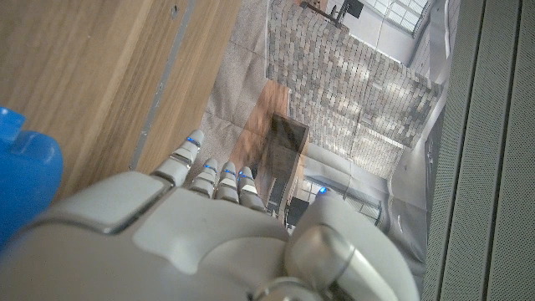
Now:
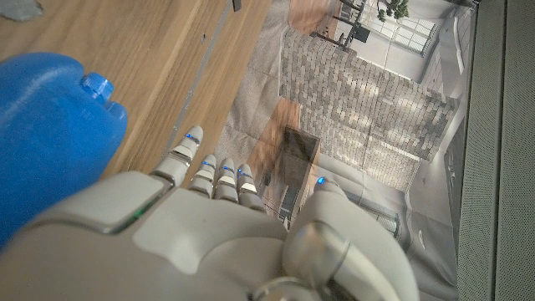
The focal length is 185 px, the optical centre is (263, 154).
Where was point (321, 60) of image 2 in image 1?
[311, 37]
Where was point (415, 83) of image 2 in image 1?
[404, 66]
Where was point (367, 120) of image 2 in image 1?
[356, 107]
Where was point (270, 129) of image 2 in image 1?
[256, 116]
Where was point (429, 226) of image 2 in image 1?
[407, 211]
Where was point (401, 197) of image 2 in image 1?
[384, 185]
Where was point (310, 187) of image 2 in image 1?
[299, 179]
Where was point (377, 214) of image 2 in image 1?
[362, 203]
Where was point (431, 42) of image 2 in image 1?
[423, 21]
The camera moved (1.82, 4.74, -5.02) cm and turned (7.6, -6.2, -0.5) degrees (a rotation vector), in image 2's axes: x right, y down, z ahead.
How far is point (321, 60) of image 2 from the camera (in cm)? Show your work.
Same point in image 1: (311, 37)
Lens distortion: small, but non-square pixels can throw off triangulation
Estimated depth ~ 70.8 cm
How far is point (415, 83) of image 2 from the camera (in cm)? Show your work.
Same point in image 1: (404, 66)
Lens distortion: small, but non-square pixels can throw off triangulation
Estimated depth ~ 72.1 cm
